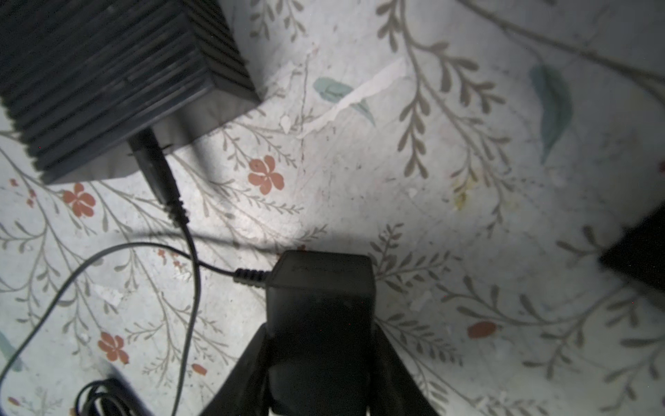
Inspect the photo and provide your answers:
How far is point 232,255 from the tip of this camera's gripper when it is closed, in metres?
0.05

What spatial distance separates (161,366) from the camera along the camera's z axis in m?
0.12

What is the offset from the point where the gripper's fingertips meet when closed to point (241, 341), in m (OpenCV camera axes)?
(-0.036, 0.011, 0.015)

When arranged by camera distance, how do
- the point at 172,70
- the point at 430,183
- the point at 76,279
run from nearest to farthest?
the point at 172,70 → the point at 430,183 → the point at 76,279

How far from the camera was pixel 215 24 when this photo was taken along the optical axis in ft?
0.23

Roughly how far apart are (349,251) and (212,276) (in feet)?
0.20

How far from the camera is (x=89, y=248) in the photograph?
110mm

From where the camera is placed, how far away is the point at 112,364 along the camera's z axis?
0.12 meters

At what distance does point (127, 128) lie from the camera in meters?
0.07

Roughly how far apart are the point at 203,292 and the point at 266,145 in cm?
6.9

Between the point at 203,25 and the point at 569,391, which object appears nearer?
the point at 203,25

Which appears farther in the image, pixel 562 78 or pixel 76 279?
pixel 76 279

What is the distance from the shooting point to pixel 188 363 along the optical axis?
11.7 cm

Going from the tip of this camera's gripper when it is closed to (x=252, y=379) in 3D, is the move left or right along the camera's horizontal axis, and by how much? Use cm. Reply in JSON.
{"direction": "left", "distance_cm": 1.8}

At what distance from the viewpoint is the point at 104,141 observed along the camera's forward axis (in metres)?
0.07

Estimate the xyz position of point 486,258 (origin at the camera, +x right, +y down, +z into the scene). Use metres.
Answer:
(0.061, 0.019, 0.086)

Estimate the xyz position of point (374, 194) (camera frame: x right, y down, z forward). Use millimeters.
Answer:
(20, -3, 86)

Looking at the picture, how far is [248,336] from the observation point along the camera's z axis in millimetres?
108

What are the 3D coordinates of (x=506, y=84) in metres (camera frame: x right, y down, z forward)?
(0.058, -0.035, 0.073)

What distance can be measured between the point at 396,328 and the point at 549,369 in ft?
0.20

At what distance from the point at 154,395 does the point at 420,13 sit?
0.20m

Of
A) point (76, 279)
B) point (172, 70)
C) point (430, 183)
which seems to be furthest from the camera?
point (76, 279)

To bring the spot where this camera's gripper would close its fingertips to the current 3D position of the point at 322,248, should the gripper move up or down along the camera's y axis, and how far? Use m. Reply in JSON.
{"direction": "up", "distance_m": 0.033}

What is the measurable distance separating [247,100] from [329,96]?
27mm

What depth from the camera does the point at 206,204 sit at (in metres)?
0.10

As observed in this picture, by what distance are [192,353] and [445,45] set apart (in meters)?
0.16

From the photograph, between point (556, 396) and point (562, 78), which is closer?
point (562, 78)
